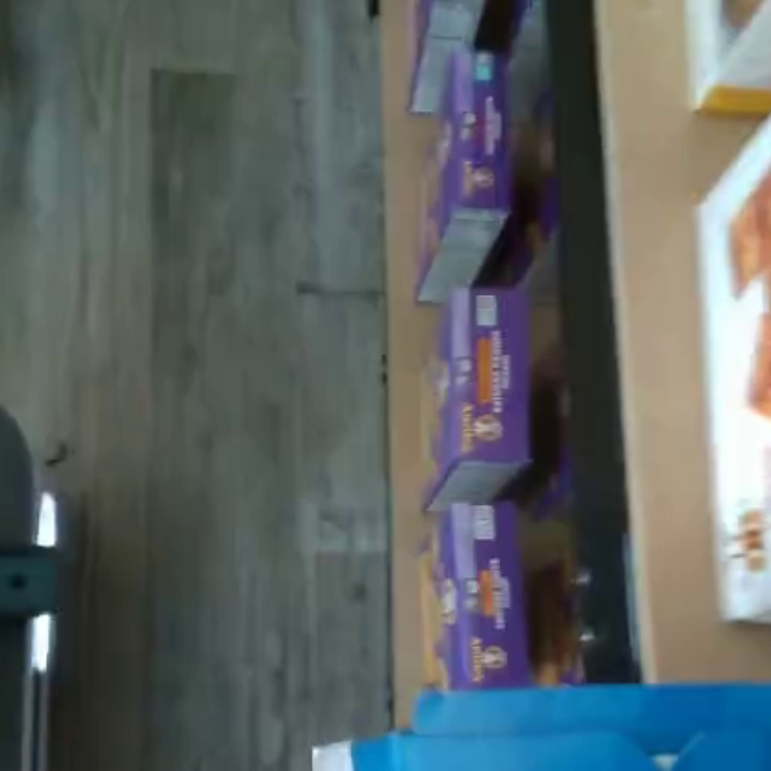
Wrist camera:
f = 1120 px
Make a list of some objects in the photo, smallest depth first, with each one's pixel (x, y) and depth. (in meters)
1. purple box: [480, 580], 0.811 m
2. purple box: [476, 402], 0.843 m
3. purple box: [467, 201], 0.883 m

